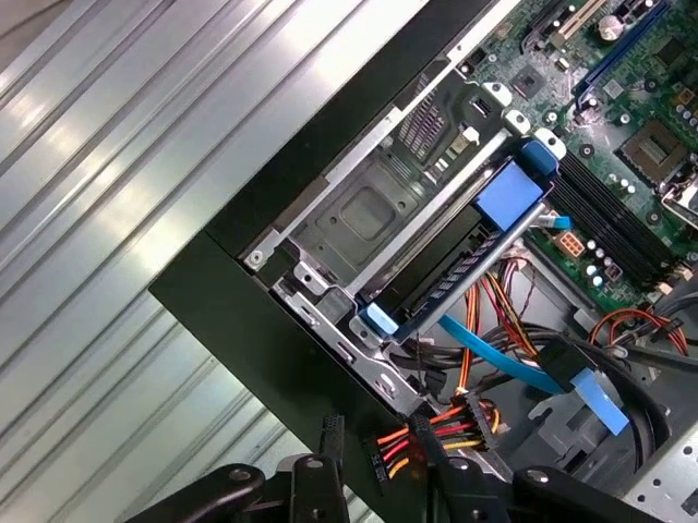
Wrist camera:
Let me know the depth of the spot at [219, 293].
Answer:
I'd say 0.184 metres.
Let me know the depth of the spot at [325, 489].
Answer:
I'd say 0.097 metres.
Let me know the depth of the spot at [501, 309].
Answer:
I'd say 0.286 metres.
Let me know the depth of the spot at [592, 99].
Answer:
I'd say 0.332 metres.
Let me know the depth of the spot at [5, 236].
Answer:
I'd say 0.356 metres.
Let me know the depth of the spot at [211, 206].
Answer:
I'd say 0.360 metres.
